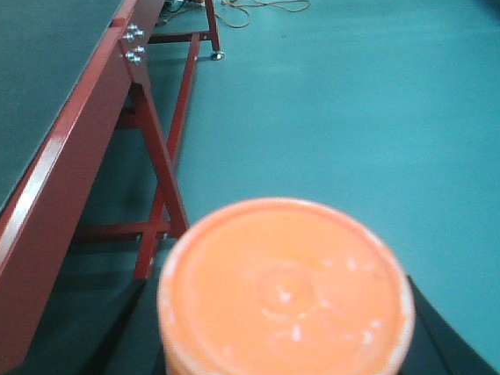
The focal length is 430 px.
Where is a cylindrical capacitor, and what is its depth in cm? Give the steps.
Pixel: (285, 293)
Opposite edges: (157, 304), (413, 304)
Size in pixels = 413 − 157 = 256 px
Physical size ≈ 5.1 cm
Distance = focal length × physical size / size in pixels = 430 × 5.1 / 256 = 8.6 cm
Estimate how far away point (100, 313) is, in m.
0.102
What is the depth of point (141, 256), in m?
1.325
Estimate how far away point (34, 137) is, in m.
0.640
